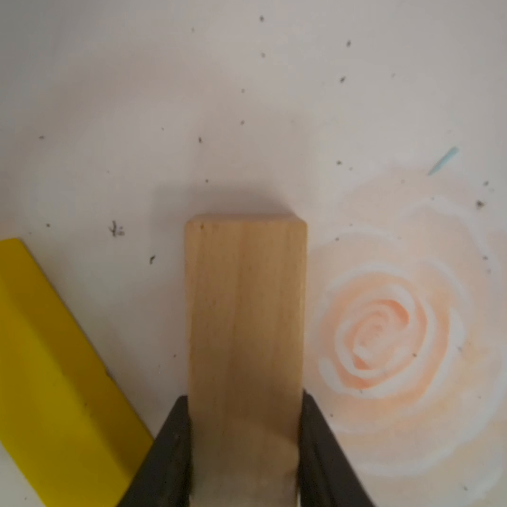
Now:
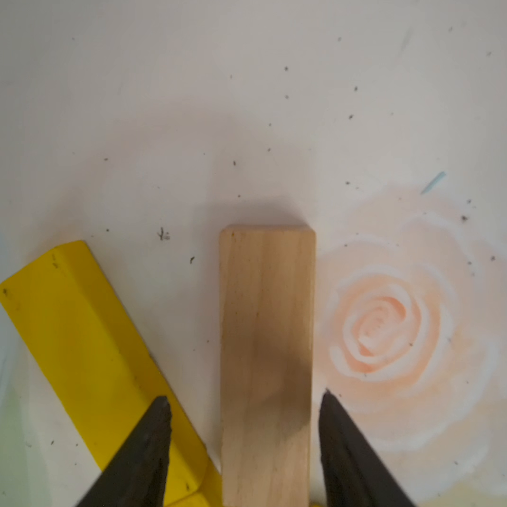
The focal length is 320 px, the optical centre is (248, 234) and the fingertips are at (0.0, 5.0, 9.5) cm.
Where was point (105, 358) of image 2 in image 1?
[46, 382]
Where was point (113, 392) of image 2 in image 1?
[59, 422]
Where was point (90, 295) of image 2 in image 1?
[24, 307]
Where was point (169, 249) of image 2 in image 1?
[124, 247]
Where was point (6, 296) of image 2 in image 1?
out of view
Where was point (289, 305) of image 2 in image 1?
[274, 313]
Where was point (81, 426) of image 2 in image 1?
[23, 464]
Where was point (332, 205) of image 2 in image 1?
[322, 190]
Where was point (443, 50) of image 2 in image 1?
out of view
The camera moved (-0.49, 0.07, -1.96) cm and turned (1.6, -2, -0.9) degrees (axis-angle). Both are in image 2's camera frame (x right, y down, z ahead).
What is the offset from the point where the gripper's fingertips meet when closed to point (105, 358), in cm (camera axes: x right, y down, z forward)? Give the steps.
Match in image 1: (46, 382)
Lens distortion: small
Without the rotation = (46, 382) rotated by (-1.6, 2, 0.9) degrees = (56, 387)
Shift in x = 56 - 105 = -49 px
Pixels from centre = 56 - 248 = -192 px
Depth = (focal length × move right - pixels from centre × move ahead) / shift = (320 × (-0.49) - (-192) × (-1.96)) / (-49) = (-156.8 - 376.32) / (-49) = -533.12 / (-49) = 10.9 cm
Right of the camera ≈ -4.9 cm
Down from the camera ≈ 3.9 cm
From the fingertips = (right, down, depth) - fingertips = (-4.9, 3.9, 10.9) - (0.0, 5.0, 9.5) = (-4.9, -1.1, 1.4) cm
Would the fingertips close on that exact spot? no
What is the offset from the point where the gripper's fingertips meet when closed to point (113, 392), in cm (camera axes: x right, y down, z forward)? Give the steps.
Match in image 1: (59, 422)
Lens distortion: small
Without the rotation = (59, 422) rotated by (-1.6, 2, 0.9) degrees = (68, 427)
Shift in x = 68 - 113 = -45 px
Pixels from centre = 68 - 248 = -180 px
Depth = (focal length × move right - pixels from centre × move ahead) / shift = (320 × (-0.49) - (-180) × (-1.96)) / (-45) = (-156.8 - 352.8) / (-45) = -509.6 / (-45) = 11.3 cm
Right of the camera ≈ -4.8 cm
Down from the camera ≈ 5.2 cm
From the fingertips = (right, down, depth) - fingertips = (-4.8, 5.2, 11.3) - (0.0, 5.0, 9.5) = (-4.8, 0.2, 1.8) cm
Would the fingertips close on that exact spot? maybe
